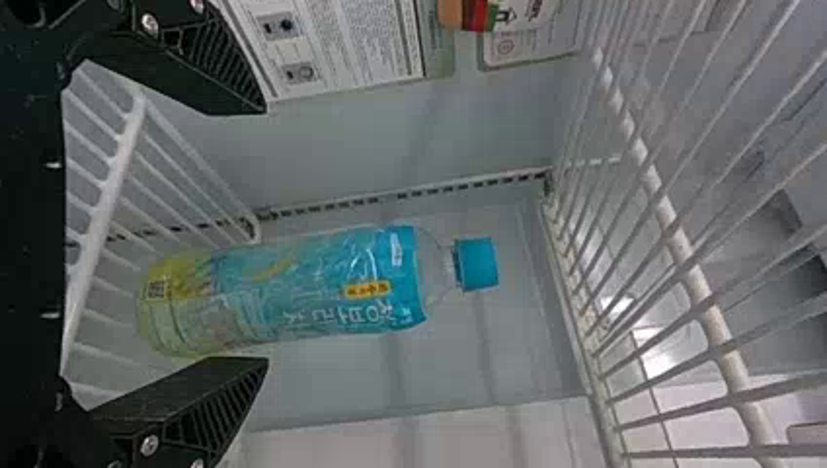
Please work out how wide the blue cap seen at (474,258) is. No need to be exact.
1 inch

Find the depth of the blue cap seen at (474,258).
(A) 9 inches
(B) 34 inches
(C) 18 inches
(D) 65 inches
A

